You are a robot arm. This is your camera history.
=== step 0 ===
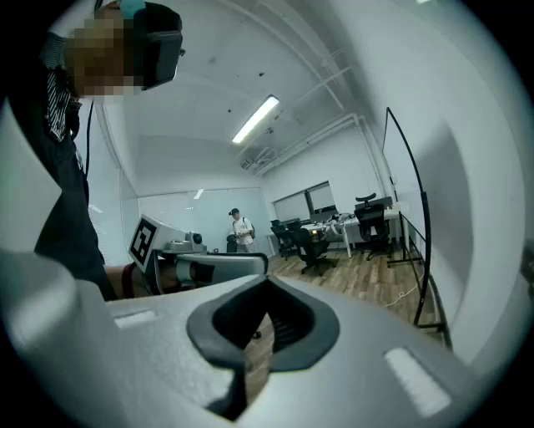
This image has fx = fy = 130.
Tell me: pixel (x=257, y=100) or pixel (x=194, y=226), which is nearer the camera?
pixel (x=257, y=100)

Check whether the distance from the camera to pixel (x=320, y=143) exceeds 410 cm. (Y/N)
N

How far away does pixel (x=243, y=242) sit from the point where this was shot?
about 250 cm

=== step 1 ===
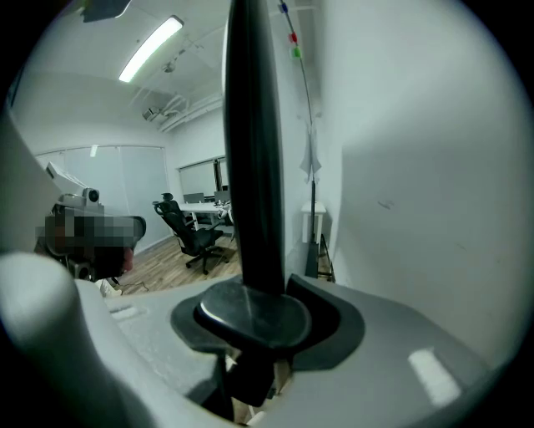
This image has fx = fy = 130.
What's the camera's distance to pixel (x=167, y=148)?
about 234 cm

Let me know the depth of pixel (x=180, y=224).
about 128 cm

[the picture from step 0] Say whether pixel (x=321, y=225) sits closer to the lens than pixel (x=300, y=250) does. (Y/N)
N

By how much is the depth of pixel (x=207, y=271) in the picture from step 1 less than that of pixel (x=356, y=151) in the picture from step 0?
59 cm

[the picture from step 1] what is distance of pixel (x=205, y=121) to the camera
about 213 cm

